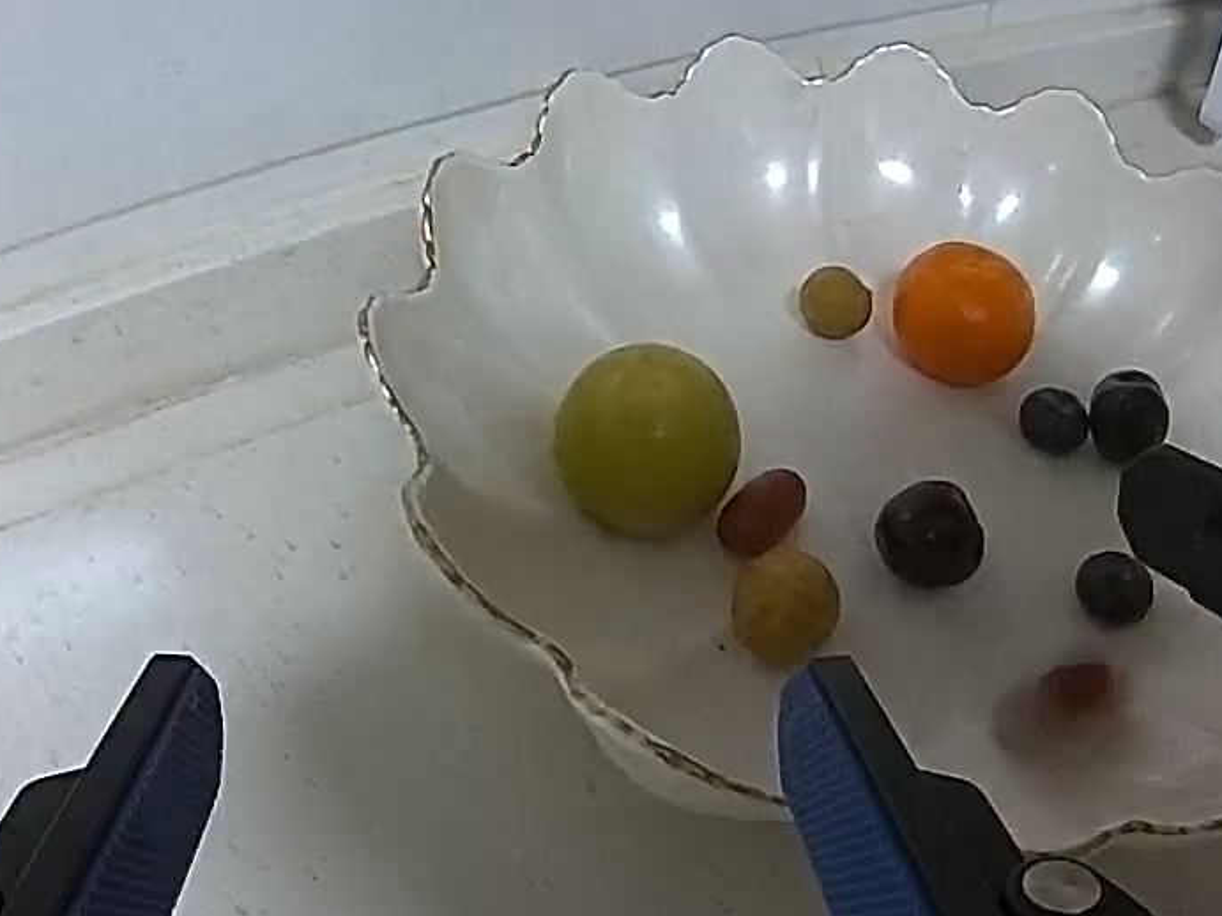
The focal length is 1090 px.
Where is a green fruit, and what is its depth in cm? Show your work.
Position in the image: (644, 442)
Opposite edges: (647, 343), (647, 538)
Size in the image = 538 − 343 = 195 px
Real size ≈ 4.8 cm
Distance from the camera = focal length × real size ÷ size in the image = 1090 × 4.8 ÷ 195 = 26.8 cm
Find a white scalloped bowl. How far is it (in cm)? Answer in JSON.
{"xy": [653, 220], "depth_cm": 33.6}
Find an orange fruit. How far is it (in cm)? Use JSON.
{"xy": [957, 299], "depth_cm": 30.0}
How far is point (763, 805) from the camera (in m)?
0.17
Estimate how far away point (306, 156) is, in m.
0.32
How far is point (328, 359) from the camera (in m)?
0.35
